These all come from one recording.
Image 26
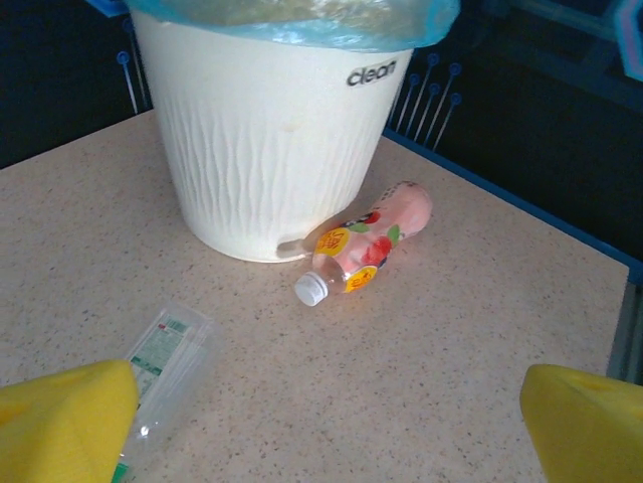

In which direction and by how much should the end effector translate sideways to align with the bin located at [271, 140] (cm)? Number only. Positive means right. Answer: -4.6
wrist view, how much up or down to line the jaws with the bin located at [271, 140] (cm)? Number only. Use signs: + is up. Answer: +0.2
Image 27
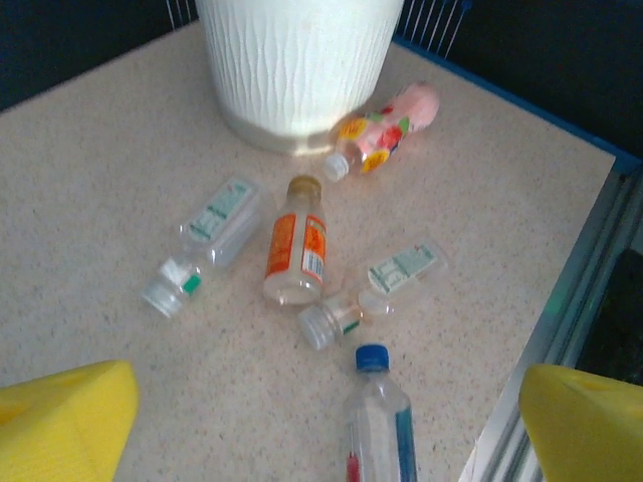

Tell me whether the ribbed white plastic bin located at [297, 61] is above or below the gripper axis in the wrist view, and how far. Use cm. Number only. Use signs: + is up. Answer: +5.4
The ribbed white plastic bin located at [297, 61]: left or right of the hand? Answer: left
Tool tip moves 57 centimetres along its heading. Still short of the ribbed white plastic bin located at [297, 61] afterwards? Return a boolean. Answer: False
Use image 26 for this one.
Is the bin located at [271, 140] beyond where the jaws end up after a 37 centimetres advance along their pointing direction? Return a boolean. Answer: False
